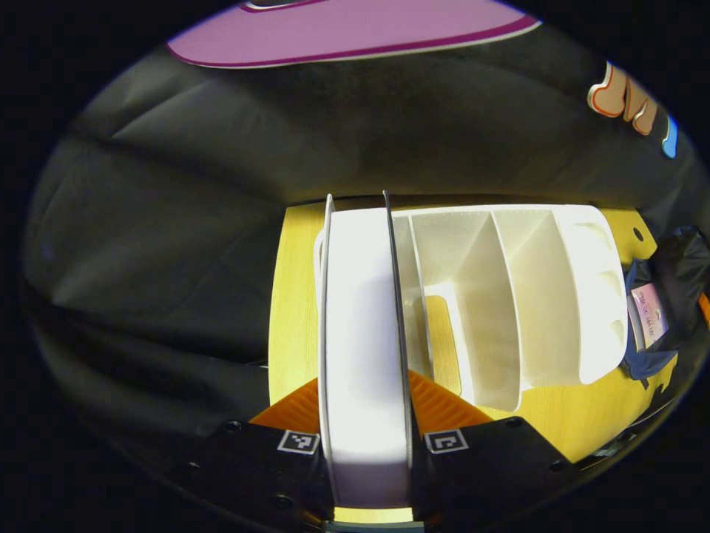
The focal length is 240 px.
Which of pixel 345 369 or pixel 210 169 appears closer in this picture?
pixel 345 369

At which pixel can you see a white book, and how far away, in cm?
(362,347), 9.8 cm

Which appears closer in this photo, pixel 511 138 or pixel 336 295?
pixel 336 295

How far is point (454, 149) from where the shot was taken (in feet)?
0.676

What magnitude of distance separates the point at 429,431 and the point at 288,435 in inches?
2.18

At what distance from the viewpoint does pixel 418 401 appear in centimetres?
9.2

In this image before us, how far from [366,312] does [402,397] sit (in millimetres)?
48

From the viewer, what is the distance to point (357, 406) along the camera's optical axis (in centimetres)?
8.5

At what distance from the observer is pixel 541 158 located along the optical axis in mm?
197

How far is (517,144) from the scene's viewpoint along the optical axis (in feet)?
0.596

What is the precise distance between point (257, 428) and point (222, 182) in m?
0.283

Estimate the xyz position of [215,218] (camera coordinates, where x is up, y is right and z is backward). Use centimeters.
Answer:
(8.1, -20.6, -29.8)

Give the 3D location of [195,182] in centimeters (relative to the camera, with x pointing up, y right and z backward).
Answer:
(11.5, -19.4, -22.1)

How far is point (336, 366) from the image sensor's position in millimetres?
95

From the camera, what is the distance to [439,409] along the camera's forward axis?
84 millimetres

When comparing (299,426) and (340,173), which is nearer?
(299,426)

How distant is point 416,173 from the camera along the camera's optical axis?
0.844 feet

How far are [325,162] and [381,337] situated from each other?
0.708ft
